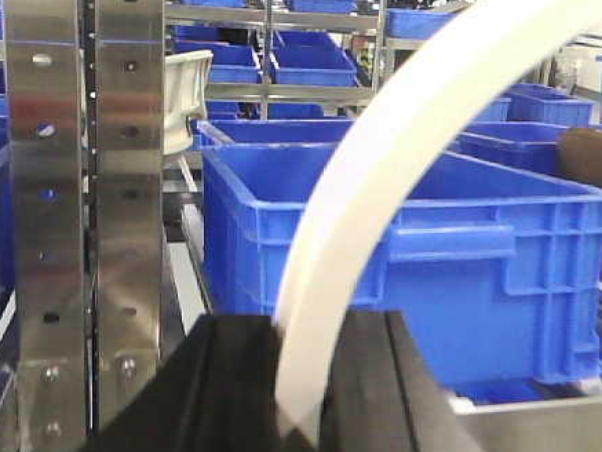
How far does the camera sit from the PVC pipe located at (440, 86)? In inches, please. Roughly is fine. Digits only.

3

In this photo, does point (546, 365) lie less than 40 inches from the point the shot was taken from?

Yes.

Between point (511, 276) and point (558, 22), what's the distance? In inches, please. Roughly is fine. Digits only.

19

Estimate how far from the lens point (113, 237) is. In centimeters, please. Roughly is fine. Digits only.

53

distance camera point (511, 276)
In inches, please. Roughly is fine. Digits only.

22

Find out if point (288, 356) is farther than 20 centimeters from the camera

No.

